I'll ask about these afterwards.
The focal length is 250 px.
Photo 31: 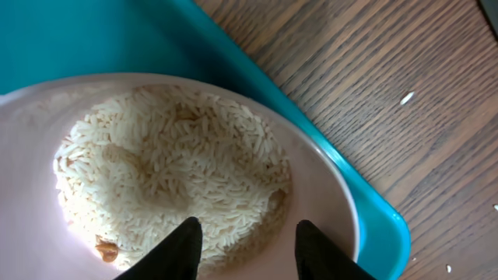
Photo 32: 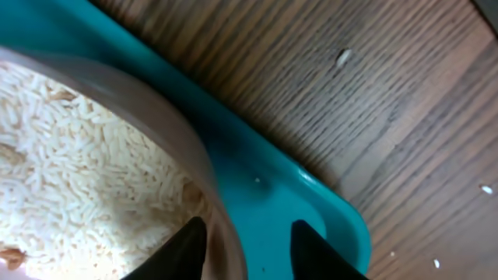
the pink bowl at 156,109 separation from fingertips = 5 cm
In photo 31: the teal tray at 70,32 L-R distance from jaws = left by 6 cm
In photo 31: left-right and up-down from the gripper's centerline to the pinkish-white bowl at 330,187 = right by 3 cm, up by 2 cm
